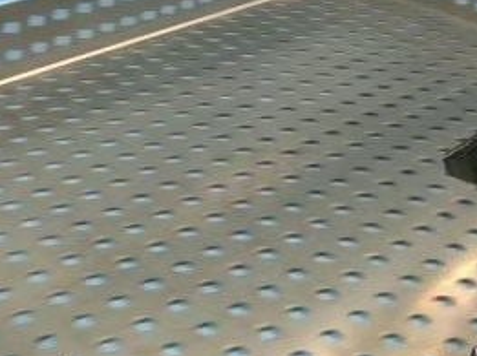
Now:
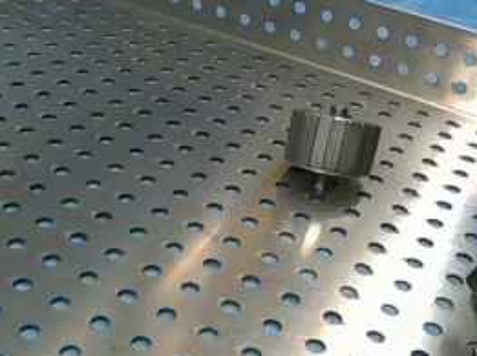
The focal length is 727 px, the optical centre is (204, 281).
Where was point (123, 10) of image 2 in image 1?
[470, 29]
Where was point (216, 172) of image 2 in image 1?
out of view
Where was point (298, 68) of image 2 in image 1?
out of view
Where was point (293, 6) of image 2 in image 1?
out of view
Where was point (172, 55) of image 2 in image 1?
out of view
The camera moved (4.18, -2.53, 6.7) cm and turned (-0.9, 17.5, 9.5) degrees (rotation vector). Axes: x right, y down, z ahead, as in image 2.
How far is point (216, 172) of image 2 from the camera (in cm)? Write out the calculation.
In image 1: out of view, so can't triangulate
Depth ≈ 29.9 cm
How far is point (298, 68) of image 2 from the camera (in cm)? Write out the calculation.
In image 1: out of view, so can't triangulate
Depth ≈ 38.0 cm
